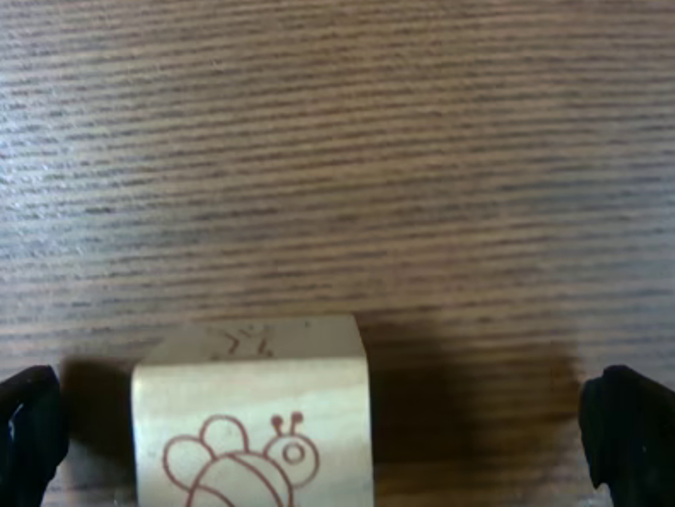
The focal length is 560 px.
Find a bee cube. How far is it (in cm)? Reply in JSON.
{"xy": [251, 393], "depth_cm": 7.0}
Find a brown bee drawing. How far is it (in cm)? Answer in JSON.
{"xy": [232, 475], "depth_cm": 7.0}
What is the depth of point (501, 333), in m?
0.102
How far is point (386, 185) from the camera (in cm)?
10.1
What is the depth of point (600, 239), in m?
0.102
